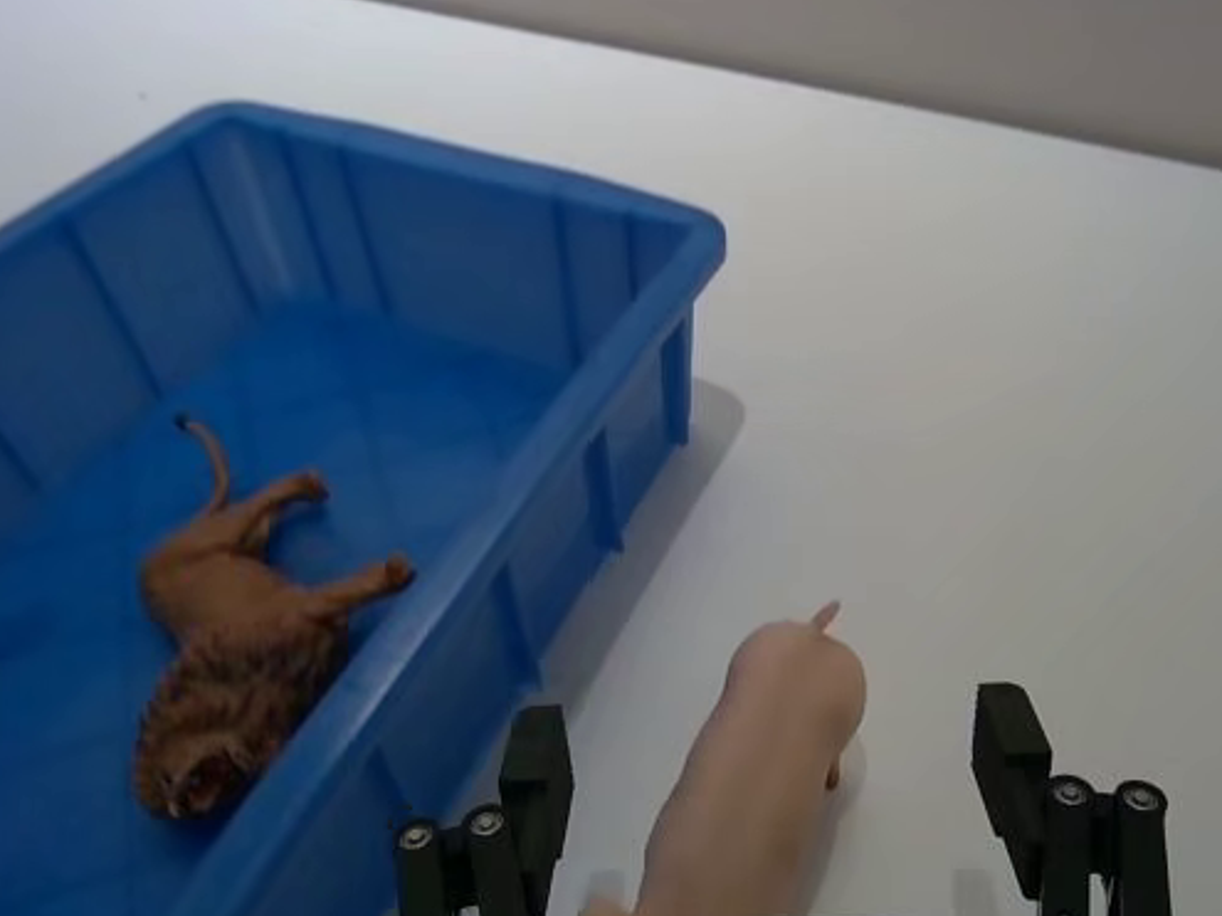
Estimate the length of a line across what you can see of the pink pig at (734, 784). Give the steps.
Actual size ≈ 2.8 cm
Endpoints: (690, 758), (815, 832)
Apparent size = √((815 − 690)² + (832 − 758)²) = 145 px
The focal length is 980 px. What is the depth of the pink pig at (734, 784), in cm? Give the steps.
Distance from the camera = focal length × actual size / apparent size = 980 × 2.8 / 145 = 18.9 cm
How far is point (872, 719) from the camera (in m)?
0.245
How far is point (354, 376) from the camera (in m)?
0.319
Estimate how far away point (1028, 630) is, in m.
0.265
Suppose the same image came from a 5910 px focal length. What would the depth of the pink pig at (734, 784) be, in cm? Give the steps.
Distance from the camera = focal length × actual size / apparent size = 5910 × 2.8 / 145 = 114.1 cm
